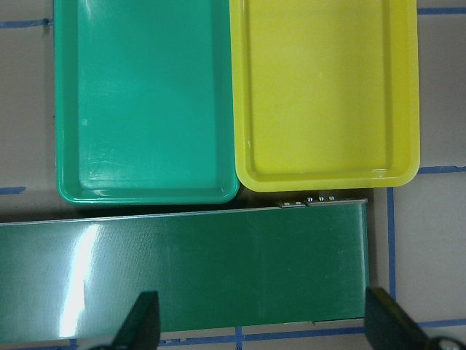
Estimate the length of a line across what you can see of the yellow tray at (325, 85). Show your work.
True span ~ 26.4 cm
Edges: (233, 96), (418, 91)
Apparent span = sqrt((418 - 233)**2 + (96 - 91)**2) = 185 px
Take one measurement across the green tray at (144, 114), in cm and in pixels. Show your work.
True span ~ 24.5 cm
Edges: (56, 103), (232, 100)
Apparent span = sqrt((232 - 56)**2 + (103 - 100)**2) = 176 px
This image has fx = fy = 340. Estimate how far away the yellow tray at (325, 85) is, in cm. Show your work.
Depth = focal length * true span / apparent span = 340 * 26.4 / 185 = 48.5 cm
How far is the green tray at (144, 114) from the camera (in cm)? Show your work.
Depth = focal length * true span / apparent span = 340 * 24.5 / 176 = 47.3 cm
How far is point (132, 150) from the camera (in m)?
0.493
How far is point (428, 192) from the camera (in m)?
0.516
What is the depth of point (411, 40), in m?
0.478
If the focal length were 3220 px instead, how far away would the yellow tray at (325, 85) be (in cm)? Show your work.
Depth = focal length * true span / apparent span = 3220 * 26.4 / 185 = 459.5 cm
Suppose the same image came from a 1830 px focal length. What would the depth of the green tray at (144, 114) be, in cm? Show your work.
Depth = focal length * true span / apparent span = 1830 * 24.5 / 176 = 254.7 cm
